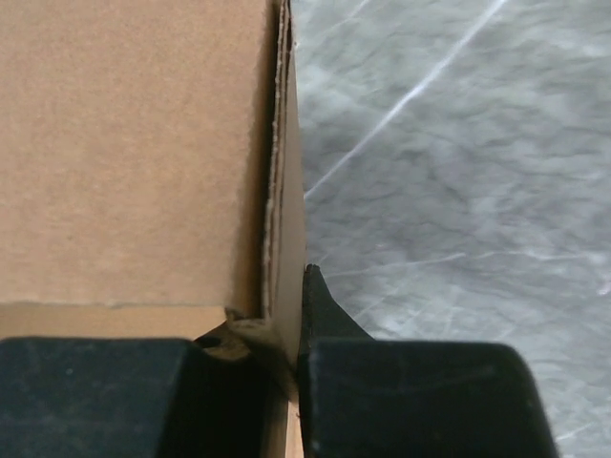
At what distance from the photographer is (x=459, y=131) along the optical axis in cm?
18.5

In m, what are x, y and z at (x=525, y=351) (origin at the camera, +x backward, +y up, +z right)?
(-0.225, -0.075, 0.129)

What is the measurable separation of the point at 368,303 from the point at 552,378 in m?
0.13

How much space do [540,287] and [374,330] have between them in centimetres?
9.7

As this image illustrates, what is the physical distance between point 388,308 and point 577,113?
13.9 centimetres

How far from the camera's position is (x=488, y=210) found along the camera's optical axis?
0.20m

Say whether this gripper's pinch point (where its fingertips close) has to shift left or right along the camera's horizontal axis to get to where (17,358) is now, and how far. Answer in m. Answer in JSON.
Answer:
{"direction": "left", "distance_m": 0.021}

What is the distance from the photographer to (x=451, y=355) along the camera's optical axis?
3.3 cm

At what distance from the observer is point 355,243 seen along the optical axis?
0.684 feet

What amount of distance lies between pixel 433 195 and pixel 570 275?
9.2 cm

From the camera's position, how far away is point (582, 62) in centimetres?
17.2

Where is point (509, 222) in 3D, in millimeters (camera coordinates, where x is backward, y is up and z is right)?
(-199, 2, 105)

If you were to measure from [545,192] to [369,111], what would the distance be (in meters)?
0.10

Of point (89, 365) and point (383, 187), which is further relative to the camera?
point (383, 187)

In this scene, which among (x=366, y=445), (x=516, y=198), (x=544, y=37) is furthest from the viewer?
(x=516, y=198)

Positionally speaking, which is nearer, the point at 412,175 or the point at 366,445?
the point at 366,445

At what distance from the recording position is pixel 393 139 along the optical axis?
189mm

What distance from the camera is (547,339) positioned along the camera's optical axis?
0.726ft

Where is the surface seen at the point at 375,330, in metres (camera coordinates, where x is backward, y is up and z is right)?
(-0.226, -0.063, 0.038)

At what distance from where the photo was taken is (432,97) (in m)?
0.18

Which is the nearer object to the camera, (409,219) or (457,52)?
(457,52)

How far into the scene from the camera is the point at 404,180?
0.641 feet

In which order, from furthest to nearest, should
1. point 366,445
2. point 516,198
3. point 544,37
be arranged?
point 516,198 > point 544,37 > point 366,445

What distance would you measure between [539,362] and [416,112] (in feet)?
0.56

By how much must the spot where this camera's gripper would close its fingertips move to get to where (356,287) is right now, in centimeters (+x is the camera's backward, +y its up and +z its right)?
(-6.8, -1.7, 3.1)

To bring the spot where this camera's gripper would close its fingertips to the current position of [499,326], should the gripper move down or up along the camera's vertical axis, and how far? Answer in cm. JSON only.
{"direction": "down", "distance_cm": 4.1}

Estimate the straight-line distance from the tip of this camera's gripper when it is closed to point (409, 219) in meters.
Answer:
0.08
